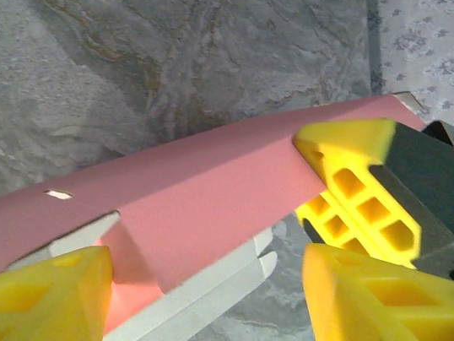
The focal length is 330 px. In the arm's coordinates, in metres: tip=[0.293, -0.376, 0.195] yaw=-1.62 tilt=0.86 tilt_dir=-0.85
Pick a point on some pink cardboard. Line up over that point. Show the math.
Pink cardboard: at (192, 197)
Going straight down, the gripper lands at: (206, 263)
Offset right in the picture ≈ 0.003 m
Offset up in the picture ≈ 0.017 m
Picture right, in the arm's axes = (cos(yaw), sin(yaw)) = (cos(-1.62), sin(-1.62)) = (-0.049, -0.999)
Picture up, in the arm's axes = (-sin(yaw), cos(yaw)) = (0.999, -0.049)
Move = offset right × picture right + offset up × picture up = 0.003 × (-0.049, -0.999) + 0.017 × (0.999, -0.049) = (0.017, -0.004) m
New position = tip + move = (0.293, -0.376) + (0.017, -0.004) = (0.310, -0.380) m
Length of the move = √(0.017² + (-0.004)²) = 0.017 m
Lined up already (within 0.02 m)? 0.017 < 0.02, so yes
